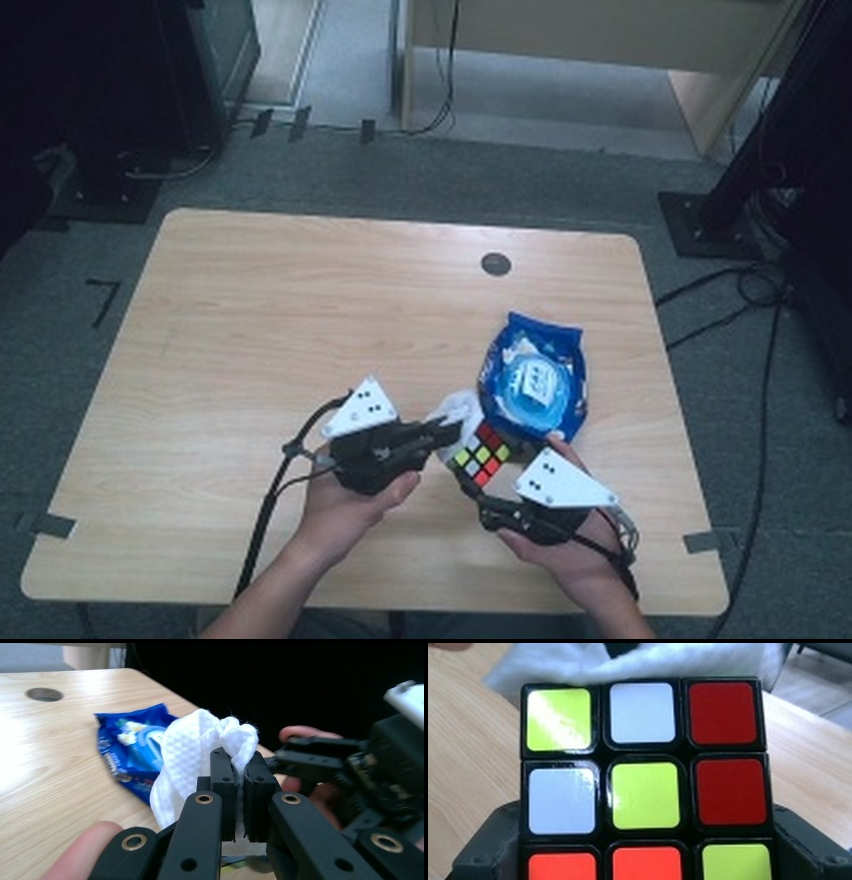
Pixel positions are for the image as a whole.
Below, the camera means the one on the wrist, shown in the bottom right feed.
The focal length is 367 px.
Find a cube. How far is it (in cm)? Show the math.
Location: (644, 803)
Edge pixels: (521, 807), (771, 799)
Span in pixels = √((771 − 521)² + (807 − 799)²) = 250 px
Real span ≈ 5.7 cm
Distance = focal length × real span ÷ span in pixels = 367 × 5.7 ÷ 250 = 8.4 cm
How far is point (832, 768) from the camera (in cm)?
36.5
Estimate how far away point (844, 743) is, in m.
0.418
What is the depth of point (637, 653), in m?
0.088
